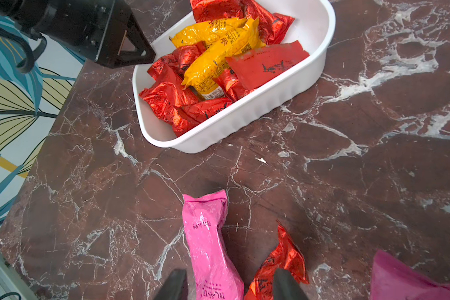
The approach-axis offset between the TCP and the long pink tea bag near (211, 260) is 10 cm.
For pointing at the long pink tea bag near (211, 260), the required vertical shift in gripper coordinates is down.
